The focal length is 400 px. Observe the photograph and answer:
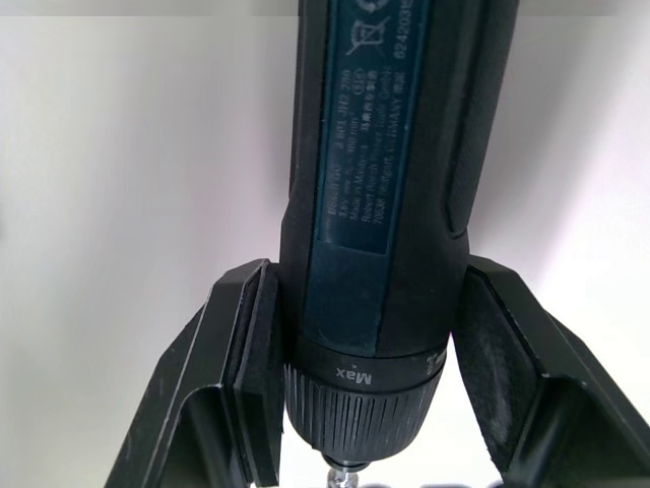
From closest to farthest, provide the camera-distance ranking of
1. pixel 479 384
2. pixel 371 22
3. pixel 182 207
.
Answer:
pixel 371 22, pixel 479 384, pixel 182 207

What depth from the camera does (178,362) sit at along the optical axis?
0.061 meters

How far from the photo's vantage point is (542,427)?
0.199ft

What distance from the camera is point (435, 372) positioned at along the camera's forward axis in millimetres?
83

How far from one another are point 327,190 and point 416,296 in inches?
0.97

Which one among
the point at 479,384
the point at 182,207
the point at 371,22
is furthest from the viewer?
the point at 182,207

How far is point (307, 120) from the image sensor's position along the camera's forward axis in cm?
6.5

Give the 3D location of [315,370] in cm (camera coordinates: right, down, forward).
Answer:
(-0.2, 2.6, 8.0)

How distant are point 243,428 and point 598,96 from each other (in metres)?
0.095

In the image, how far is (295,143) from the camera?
0.226ft

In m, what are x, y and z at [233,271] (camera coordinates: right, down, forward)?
(-0.019, 0.006, 0.084)

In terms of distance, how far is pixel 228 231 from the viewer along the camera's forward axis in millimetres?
109

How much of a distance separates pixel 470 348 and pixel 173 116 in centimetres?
8.8

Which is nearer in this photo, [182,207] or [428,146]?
[428,146]

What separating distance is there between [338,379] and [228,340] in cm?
2.6

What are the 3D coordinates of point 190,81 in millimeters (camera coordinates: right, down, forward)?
(-32, -38, 94)

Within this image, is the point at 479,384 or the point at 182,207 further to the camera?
the point at 182,207

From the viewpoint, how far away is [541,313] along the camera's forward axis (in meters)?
0.067

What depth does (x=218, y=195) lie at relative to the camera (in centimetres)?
10.5

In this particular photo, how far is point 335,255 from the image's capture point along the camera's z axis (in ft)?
0.226

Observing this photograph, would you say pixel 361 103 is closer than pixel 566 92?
Yes

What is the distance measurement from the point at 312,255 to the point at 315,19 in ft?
0.125

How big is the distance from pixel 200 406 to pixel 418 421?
0.182ft
